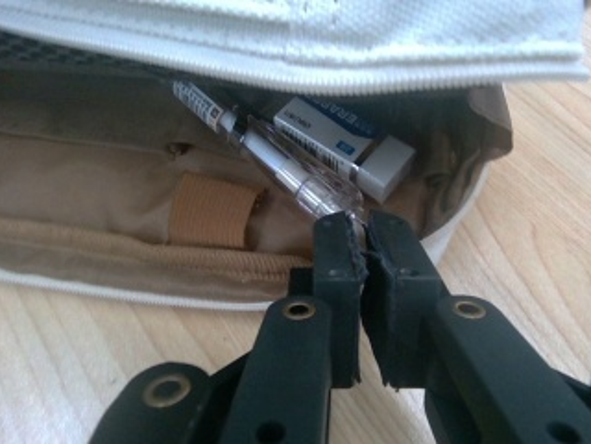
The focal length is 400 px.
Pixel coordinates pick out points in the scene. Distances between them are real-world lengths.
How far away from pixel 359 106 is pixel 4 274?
11.9 cm

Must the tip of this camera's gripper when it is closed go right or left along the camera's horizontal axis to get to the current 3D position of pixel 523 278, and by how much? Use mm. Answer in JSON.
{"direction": "right", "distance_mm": 53}

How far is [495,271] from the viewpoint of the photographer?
0.390 feet

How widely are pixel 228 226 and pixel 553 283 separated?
0.323 feet

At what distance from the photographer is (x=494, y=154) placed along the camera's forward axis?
9.1 cm

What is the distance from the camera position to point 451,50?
60 mm

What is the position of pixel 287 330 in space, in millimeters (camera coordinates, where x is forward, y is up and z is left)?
(63, -17, 1)

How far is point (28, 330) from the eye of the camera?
0.128 metres

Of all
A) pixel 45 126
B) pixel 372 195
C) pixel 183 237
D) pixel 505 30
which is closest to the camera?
pixel 505 30

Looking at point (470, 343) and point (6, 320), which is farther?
point (6, 320)

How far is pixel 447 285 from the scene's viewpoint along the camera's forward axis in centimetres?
11.9

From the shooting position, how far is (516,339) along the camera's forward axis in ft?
0.194

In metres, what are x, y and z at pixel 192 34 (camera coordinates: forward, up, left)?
(0.067, 0.031, 0.017)

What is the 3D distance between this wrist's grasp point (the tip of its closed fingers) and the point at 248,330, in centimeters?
4.1

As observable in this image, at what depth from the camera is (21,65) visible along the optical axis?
0.323 feet

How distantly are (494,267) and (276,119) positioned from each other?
7.9 centimetres

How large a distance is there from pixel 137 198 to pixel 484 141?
10.5cm

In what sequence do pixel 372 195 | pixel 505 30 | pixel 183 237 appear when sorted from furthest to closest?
pixel 183 237, pixel 372 195, pixel 505 30

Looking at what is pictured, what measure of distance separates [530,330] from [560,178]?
0.054 m

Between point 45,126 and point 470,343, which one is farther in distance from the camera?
point 45,126

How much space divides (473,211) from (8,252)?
14.9 cm

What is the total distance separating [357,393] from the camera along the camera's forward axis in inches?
4.32

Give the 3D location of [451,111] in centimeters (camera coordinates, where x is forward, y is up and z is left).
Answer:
(10.2, 2.9, -4.1)

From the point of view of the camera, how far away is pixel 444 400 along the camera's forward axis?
65 millimetres

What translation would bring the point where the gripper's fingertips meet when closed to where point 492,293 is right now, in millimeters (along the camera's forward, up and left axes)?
(5, -15, -42)

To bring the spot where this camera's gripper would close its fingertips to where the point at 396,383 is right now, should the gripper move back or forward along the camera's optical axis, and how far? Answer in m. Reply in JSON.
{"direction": "back", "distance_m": 0.037}

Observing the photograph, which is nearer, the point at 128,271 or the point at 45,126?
the point at 128,271
